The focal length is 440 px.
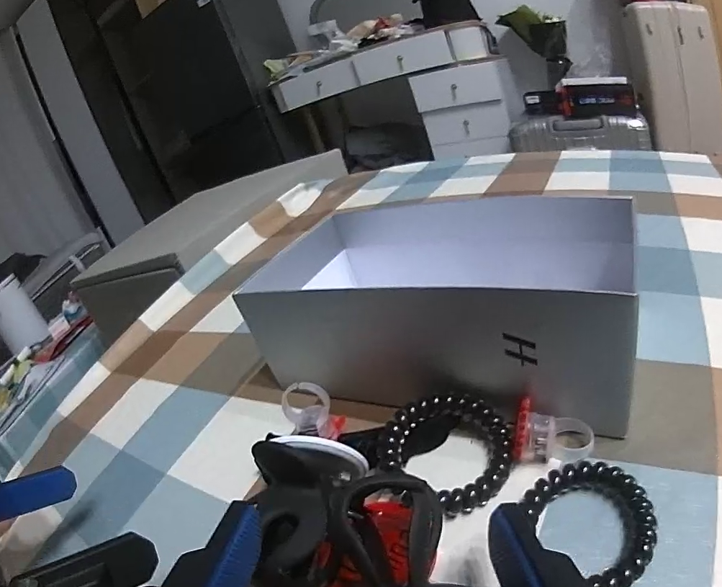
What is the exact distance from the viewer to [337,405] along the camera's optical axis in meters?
0.220

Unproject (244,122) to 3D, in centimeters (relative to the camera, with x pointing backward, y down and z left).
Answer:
(-197.8, -83.9, 54.9)

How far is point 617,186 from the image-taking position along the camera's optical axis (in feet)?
1.218

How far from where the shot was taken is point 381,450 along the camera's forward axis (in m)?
0.162

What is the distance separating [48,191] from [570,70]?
3366mm

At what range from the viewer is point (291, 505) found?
0.132 metres

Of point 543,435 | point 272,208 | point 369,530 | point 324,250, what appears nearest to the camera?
point 369,530

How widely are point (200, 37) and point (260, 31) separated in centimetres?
29.2

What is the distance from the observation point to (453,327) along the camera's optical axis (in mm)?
161

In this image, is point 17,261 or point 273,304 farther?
point 17,261

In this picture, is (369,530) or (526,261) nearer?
(369,530)

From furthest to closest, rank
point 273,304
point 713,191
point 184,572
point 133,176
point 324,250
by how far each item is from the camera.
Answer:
point 133,176 → point 713,191 → point 324,250 → point 273,304 → point 184,572

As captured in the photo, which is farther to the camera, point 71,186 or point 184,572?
point 71,186

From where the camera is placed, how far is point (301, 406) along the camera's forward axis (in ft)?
0.746

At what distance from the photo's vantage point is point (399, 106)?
6.919ft

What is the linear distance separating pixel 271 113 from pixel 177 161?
2.414ft

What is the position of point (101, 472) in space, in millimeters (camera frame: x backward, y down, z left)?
(-236, 106, 172)

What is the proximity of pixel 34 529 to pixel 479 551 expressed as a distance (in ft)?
0.917

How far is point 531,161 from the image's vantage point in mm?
505

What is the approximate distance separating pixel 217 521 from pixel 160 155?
2.643 m

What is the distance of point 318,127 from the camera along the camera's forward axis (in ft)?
6.871

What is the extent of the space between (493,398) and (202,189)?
2.488 meters

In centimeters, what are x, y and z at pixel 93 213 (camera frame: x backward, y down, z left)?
(-284.7, -69.7, 196.1)
